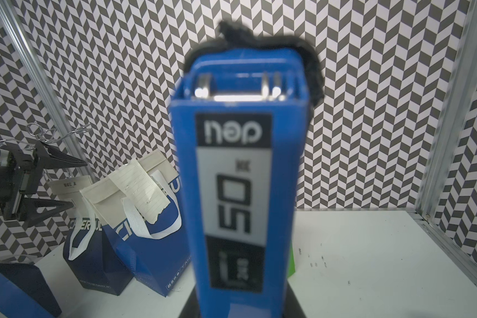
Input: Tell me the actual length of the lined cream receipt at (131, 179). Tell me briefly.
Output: Roughly 13.1 cm at its longest.
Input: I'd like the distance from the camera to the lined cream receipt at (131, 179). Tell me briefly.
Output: Somewhere near 41.8 cm.
